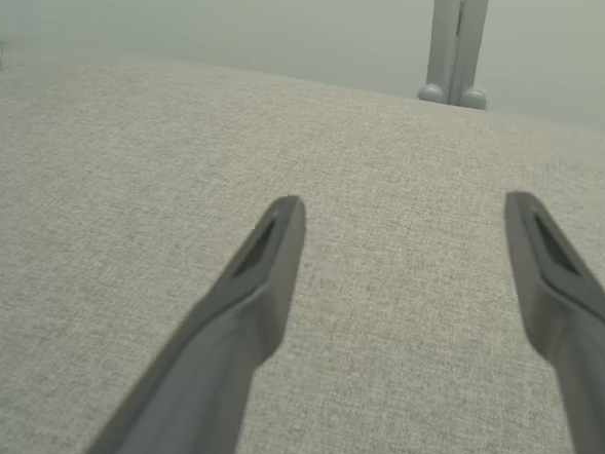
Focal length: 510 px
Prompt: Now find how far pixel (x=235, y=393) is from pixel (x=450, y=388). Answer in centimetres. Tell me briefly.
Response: approx 14.6 centimetres

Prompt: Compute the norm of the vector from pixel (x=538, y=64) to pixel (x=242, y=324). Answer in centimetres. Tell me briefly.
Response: roughly 71.8 centimetres

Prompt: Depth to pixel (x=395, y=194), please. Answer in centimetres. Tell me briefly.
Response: I'd estimate 29.6 centimetres.

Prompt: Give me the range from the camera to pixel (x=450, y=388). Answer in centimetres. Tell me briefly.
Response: I'd say 20.3 centimetres.

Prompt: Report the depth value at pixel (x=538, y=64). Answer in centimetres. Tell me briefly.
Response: Its depth is about 66.5 centimetres.

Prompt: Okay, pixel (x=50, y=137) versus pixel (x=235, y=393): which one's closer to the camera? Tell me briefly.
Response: Pixel (x=235, y=393) is the nearer one.

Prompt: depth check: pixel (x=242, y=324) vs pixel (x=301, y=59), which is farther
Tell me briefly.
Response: Pixel (x=301, y=59) is the farther one.

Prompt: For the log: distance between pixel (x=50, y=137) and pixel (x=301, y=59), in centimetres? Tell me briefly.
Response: 49.5 centimetres or so.

